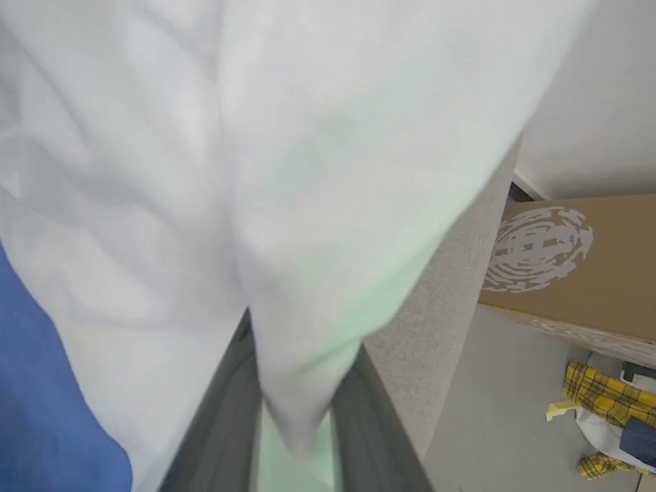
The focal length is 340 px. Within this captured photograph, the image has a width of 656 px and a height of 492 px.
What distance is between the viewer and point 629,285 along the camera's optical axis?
1.866 ft

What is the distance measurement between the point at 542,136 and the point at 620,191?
8.91 inches

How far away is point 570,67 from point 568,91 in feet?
0.164

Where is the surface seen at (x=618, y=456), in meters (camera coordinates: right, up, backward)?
(1.000, -0.727, -1.196)

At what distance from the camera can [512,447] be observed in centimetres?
98.0

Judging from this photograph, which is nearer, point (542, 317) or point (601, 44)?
point (601, 44)

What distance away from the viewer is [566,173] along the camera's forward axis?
2.321 ft

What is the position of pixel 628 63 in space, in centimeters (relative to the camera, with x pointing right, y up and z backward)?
(37.9, 23.0, -43.9)

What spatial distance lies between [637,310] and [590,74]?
1.189 ft

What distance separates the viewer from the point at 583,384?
1.106 meters

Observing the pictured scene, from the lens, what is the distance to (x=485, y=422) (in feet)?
3.042

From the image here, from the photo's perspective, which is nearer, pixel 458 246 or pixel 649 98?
pixel 458 246

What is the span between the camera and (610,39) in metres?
0.415

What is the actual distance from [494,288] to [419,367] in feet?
1.995

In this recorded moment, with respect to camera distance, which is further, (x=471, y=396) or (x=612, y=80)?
(x=471, y=396)

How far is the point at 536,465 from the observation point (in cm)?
104.7

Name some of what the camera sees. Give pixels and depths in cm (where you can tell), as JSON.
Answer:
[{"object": "garment", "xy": [133, 171]}, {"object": "brown cardboard box", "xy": [632, 267], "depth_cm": 57.4}]

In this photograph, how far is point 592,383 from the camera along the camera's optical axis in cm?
109.7
